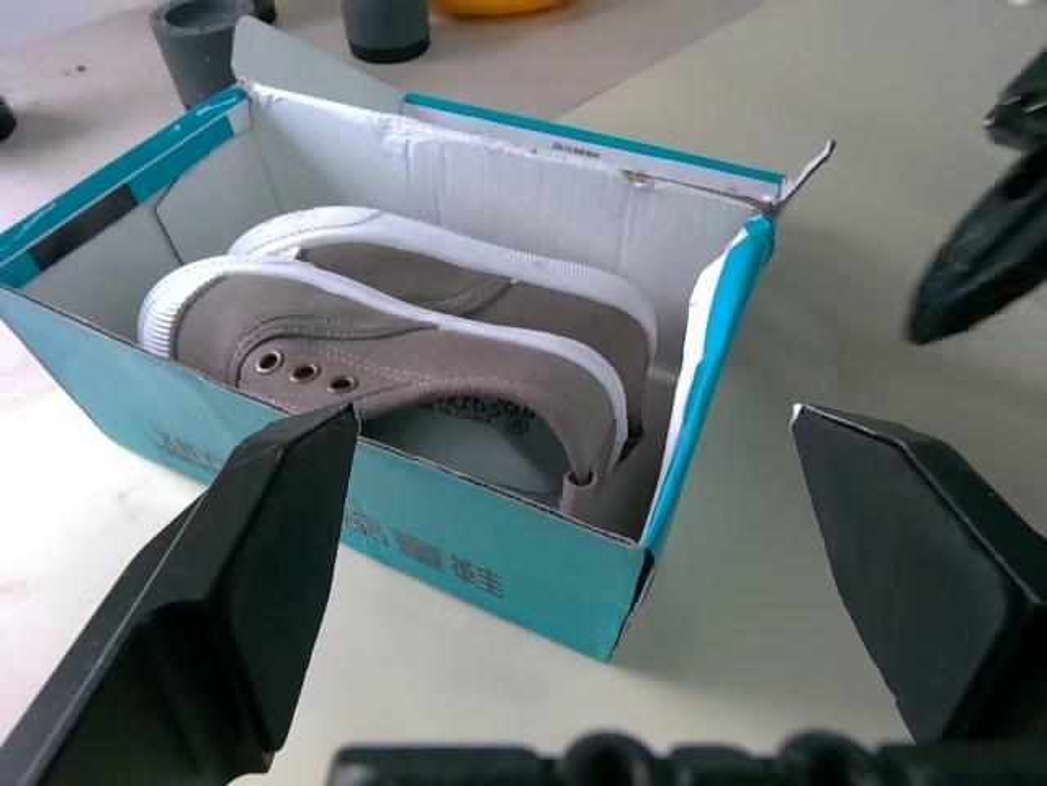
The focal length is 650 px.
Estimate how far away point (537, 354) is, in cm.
18.8
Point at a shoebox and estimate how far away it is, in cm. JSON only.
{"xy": [311, 135], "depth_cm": 26.3}
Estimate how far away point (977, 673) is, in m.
0.063
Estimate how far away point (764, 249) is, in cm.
19.8
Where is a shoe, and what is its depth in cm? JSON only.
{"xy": [285, 331], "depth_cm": 19.8}
